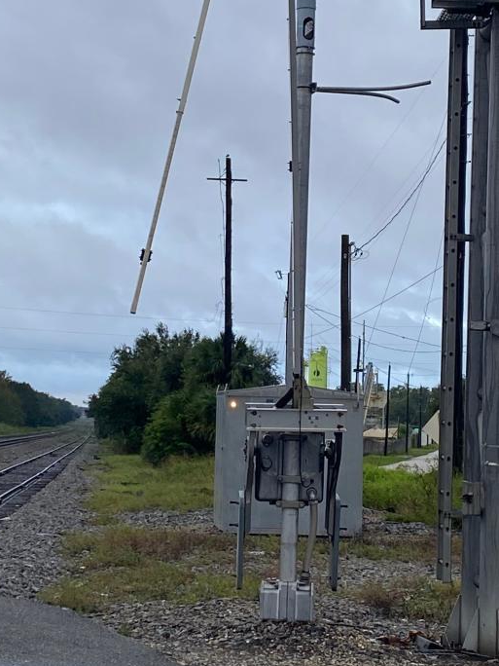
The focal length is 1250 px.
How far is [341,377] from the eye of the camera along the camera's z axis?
39.1 metres

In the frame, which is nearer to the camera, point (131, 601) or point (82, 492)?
point (131, 601)

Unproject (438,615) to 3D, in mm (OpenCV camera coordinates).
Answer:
(1801, 2698, 12184)

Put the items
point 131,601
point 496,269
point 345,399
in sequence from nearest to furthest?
point 496,269, point 131,601, point 345,399

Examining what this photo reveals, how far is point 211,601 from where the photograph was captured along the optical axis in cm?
1255

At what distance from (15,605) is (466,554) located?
417 cm

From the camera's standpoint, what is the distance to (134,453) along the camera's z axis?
247 ft

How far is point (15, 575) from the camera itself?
46.4ft

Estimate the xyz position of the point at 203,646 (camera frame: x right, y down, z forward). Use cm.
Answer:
(-36, 245, 994)

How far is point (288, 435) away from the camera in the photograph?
10389mm

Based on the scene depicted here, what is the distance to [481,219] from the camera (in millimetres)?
10306

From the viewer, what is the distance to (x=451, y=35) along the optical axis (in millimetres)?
10421

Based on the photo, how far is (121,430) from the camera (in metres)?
76.2

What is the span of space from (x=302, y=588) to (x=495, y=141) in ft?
13.2

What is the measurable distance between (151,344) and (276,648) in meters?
66.4

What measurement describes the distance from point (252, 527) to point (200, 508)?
10.4 m

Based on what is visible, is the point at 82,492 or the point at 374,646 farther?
the point at 82,492

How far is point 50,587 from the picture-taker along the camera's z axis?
13334 mm

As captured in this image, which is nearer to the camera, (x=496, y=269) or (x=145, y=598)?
(x=496, y=269)

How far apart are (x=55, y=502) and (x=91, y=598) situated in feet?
60.7

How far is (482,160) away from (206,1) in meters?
2.59

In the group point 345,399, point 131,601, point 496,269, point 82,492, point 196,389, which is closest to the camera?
point 496,269

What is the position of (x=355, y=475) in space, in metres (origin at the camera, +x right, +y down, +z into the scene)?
(1.61, 2.17, 19.30)
